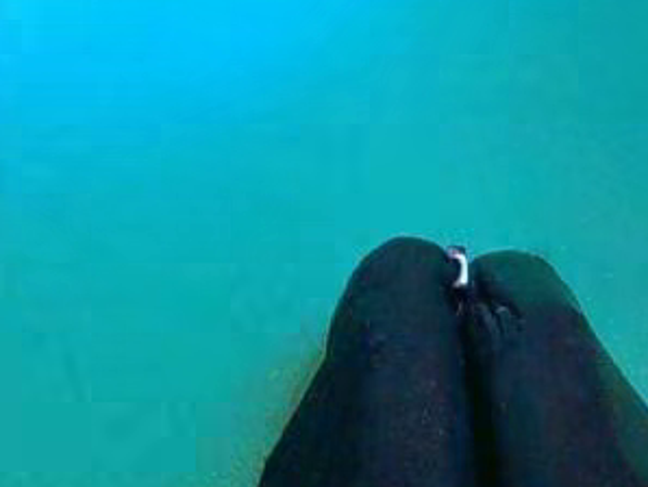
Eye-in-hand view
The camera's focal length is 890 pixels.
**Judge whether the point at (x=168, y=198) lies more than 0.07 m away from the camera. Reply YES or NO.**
YES.

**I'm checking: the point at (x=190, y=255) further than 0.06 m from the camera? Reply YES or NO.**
YES.

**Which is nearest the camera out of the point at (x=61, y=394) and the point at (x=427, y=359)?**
The point at (x=427, y=359).

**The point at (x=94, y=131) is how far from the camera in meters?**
0.112 m.

